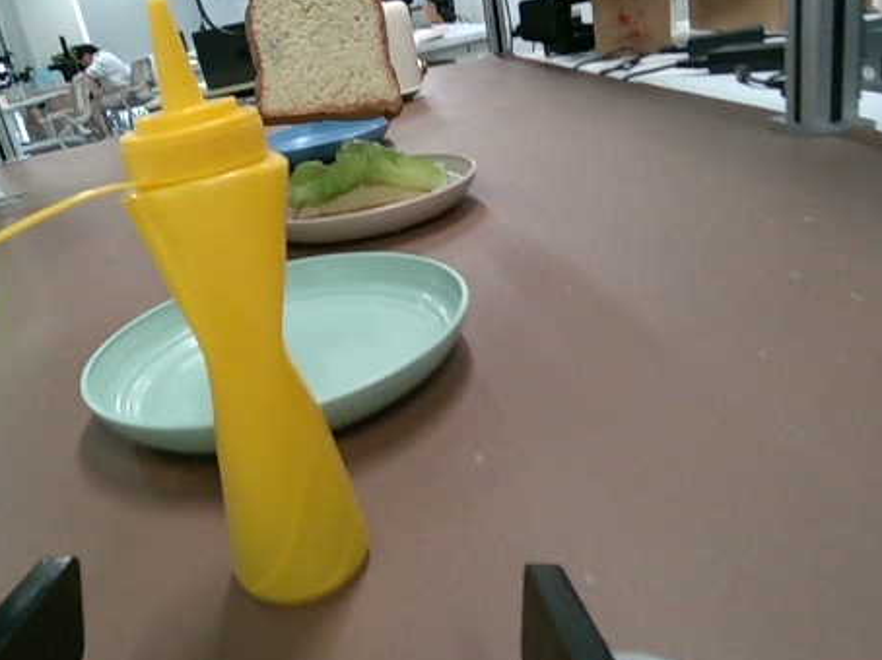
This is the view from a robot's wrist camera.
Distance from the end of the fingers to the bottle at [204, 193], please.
~9.3 centimetres.
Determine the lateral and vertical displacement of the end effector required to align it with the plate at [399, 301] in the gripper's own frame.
3.6 centimetres to the right, 3.1 centimetres up.
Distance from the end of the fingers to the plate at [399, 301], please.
~26.6 centimetres.
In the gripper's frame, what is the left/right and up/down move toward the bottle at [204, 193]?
2.7 centimetres to the left, 8.4 centimetres up.
